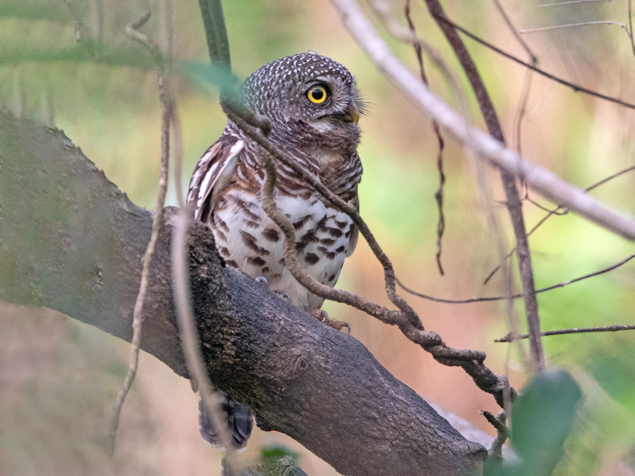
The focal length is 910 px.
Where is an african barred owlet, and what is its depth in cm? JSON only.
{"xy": [239, 176], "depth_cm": 40.1}
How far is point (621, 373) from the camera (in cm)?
23.7
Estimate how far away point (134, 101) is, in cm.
24.2
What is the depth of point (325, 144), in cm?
42.7
